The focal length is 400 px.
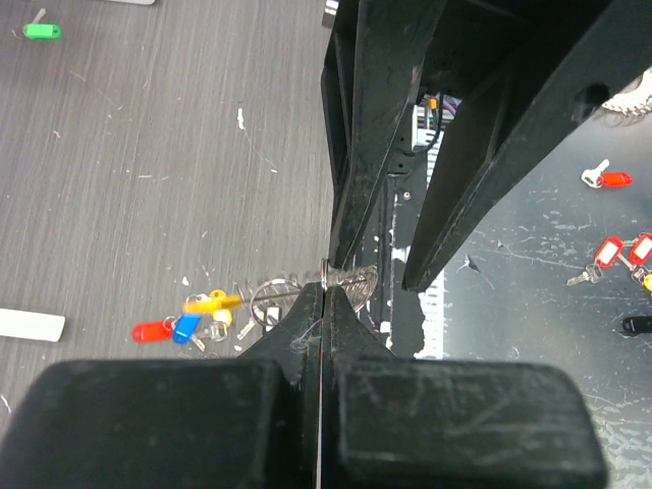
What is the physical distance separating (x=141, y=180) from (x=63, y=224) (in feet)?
0.36

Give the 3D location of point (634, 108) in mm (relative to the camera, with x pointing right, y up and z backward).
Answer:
(458, 205, -587)

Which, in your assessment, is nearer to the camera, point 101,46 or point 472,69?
point 472,69

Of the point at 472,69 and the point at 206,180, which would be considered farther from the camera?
the point at 206,180

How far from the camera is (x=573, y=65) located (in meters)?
0.09

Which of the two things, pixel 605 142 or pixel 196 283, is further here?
pixel 605 142

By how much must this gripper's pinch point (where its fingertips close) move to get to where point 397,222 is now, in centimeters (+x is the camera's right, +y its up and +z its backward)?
(9.7, 4.8, -37.9)

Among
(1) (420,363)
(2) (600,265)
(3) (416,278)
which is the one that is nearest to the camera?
(1) (420,363)

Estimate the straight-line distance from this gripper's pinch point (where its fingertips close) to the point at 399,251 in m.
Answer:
0.38

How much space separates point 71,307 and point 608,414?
0.67 meters

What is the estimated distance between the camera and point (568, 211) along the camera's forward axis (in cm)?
54.7

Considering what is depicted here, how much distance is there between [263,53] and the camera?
0.58 m

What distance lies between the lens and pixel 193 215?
20.34 inches

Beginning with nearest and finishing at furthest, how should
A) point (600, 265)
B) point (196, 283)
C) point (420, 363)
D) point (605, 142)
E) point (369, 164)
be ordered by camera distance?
point (420, 363)
point (369, 164)
point (196, 283)
point (600, 265)
point (605, 142)

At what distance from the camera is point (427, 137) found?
55.9 centimetres

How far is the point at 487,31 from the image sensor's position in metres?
0.12

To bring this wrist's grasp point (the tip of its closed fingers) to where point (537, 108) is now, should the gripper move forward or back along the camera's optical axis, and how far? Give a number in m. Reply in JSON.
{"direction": "back", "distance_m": 0.051}

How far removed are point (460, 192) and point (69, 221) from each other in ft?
1.75

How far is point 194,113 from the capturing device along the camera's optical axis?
54.9cm

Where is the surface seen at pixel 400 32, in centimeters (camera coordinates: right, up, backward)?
(1.7, 4.9, -9.1)

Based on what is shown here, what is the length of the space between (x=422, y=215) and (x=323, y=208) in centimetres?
38.4

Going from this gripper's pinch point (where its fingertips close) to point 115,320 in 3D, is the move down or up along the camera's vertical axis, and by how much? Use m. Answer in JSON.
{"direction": "down", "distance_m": 0.073}

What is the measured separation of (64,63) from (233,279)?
0.39m

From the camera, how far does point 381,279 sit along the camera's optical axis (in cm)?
51.1

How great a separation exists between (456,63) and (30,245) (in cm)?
55.4

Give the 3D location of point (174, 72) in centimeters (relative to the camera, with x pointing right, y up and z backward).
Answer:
(-21.5, 24.6, -56.2)

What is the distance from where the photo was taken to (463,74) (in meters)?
0.14
